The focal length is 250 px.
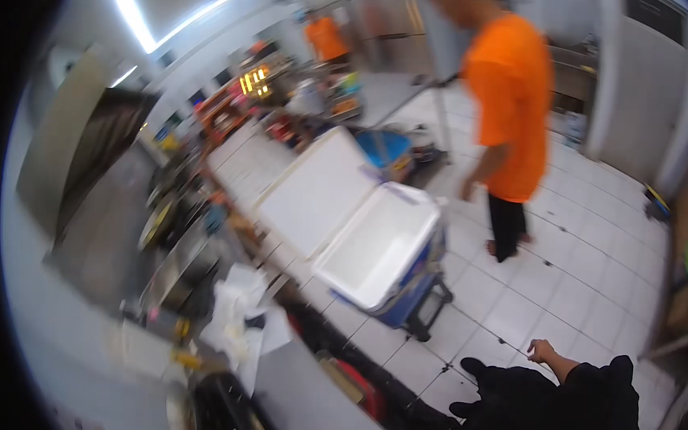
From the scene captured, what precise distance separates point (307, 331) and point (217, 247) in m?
0.75

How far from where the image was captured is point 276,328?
0.78 metres

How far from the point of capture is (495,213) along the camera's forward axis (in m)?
0.98

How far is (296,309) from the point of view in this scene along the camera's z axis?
62.48 inches

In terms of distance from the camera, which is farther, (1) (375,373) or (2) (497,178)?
(1) (375,373)

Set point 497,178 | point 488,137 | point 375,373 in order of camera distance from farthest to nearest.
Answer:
point 375,373
point 497,178
point 488,137

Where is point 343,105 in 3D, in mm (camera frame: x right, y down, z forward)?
(-21, -723, 1528)

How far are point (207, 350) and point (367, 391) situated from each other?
2.280ft

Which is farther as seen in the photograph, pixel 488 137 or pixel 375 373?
pixel 375 373

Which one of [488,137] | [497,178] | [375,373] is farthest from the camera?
[375,373]

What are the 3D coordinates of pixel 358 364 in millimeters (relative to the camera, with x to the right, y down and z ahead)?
(53, 817, 1182)

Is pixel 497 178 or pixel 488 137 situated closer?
pixel 488 137

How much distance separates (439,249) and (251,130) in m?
4.42

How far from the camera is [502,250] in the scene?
3.819ft

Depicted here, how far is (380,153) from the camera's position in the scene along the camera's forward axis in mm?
1545

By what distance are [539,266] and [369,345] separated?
1176mm

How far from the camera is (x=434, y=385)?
105.6 cm

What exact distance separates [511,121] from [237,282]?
111.6cm

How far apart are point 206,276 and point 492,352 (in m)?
1.55

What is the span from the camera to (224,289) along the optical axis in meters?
0.92

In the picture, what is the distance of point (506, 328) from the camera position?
3.398ft

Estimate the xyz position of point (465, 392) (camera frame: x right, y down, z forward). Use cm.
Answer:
(61.1, 95.6, 94.8)

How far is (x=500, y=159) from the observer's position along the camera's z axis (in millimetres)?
647
